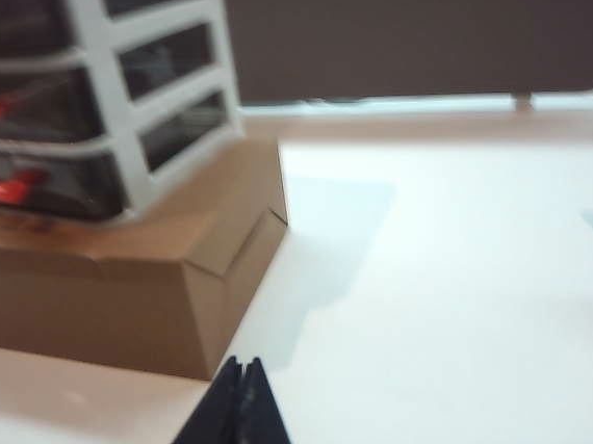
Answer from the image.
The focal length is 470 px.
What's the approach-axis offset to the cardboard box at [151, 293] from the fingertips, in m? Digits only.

0.132

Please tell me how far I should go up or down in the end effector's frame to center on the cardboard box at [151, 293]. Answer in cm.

10.4 down

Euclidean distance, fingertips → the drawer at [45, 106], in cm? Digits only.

22.1

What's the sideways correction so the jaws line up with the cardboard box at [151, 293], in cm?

7.1 left

